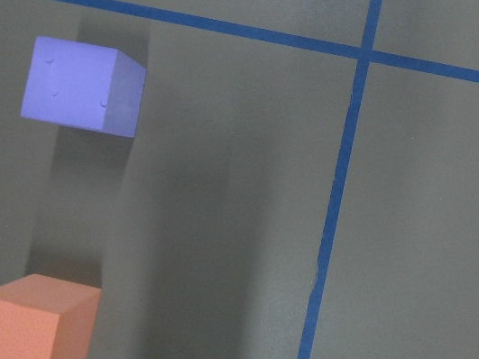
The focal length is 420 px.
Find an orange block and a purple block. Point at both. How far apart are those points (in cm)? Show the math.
Orange block: pixel (47, 313), depth ≈ 28.7 cm
Purple block: pixel (85, 86), depth ≈ 29.9 cm
Difference in the image plane ≈ 16.1 cm
Depth difference = 29.9 - 28.7 = 1.2 cm
Total distance = √(difference in the image plane² + depth difference²) = √(16.1² + 1.2²) = 16.1 cm
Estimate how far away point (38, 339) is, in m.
0.285
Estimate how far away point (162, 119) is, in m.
0.358
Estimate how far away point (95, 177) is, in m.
0.356
